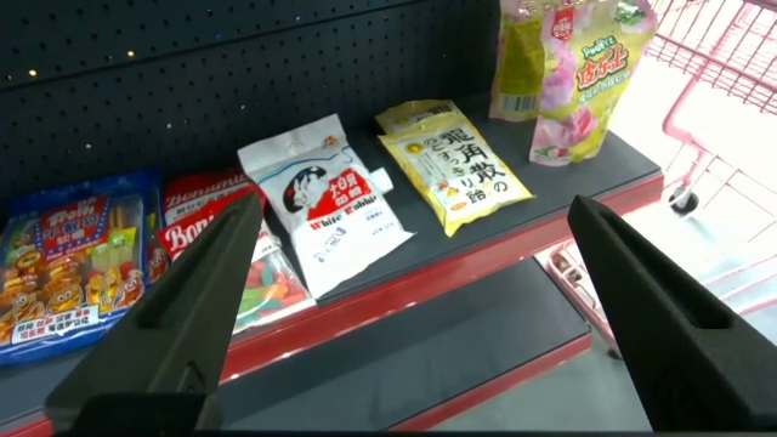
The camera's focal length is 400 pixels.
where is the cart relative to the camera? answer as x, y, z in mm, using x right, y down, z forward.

(403, -229, 492)

